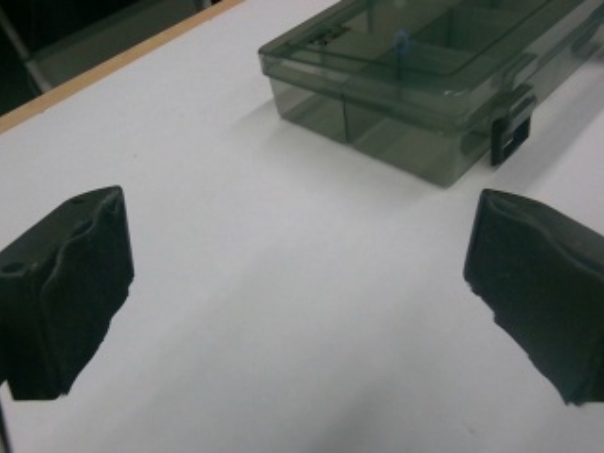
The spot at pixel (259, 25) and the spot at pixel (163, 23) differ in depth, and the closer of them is the spot at pixel (259, 25).
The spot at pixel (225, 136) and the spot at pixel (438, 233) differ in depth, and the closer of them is the spot at pixel (438, 233).
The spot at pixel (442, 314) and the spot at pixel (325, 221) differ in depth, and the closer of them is the spot at pixel (442, 314).
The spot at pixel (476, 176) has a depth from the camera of 210 mm.
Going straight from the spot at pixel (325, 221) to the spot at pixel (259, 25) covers 286 mm.
